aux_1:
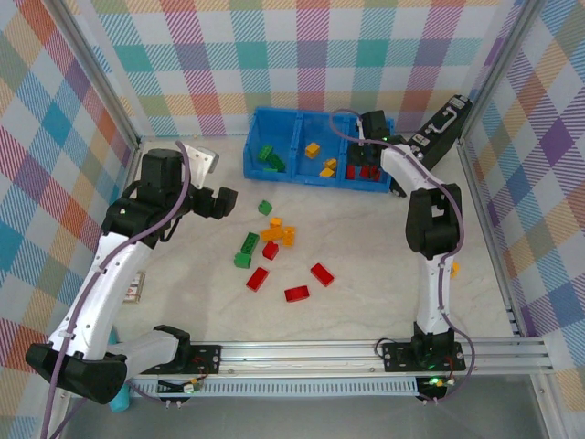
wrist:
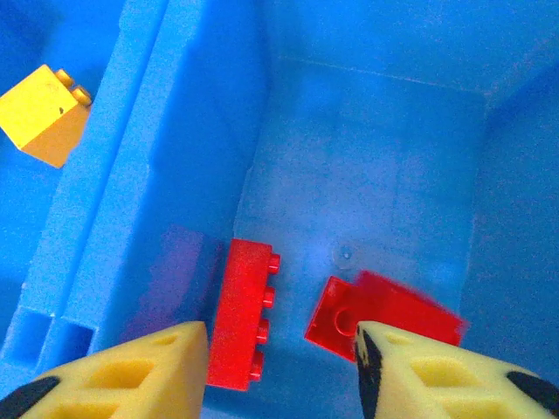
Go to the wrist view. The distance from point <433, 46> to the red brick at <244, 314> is 0.16 metres.
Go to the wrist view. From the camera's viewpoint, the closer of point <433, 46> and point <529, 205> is point <529, 205>.
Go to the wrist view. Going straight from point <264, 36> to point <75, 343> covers 0.15 metres.
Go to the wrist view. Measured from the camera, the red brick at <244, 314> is 0.15 metres away.
